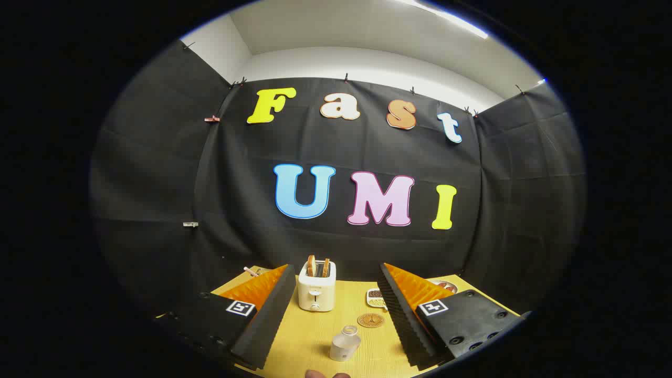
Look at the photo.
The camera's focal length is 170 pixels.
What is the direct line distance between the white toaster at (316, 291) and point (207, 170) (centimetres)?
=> around 94.6 centimetres
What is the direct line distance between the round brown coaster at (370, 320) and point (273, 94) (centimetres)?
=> around 142.5 centimetres
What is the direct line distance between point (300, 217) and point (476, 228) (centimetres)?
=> around 120.7 centimetres
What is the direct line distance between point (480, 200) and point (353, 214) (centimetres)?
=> around 97.2 centimetres
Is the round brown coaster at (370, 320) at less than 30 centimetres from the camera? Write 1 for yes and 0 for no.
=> 0
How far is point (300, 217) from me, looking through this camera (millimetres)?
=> around 826 millimetres
